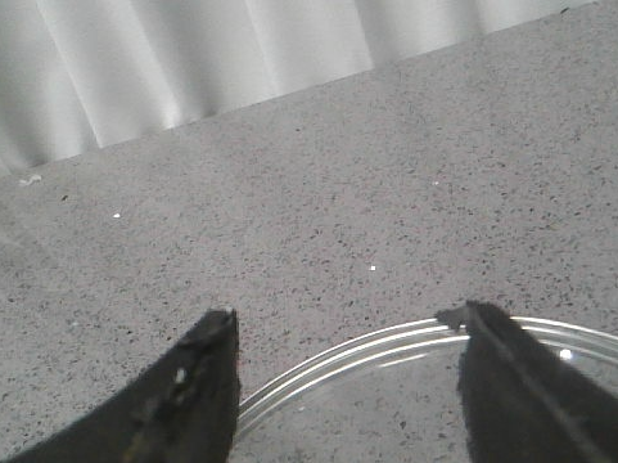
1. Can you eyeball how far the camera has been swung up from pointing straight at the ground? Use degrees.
58 degrees
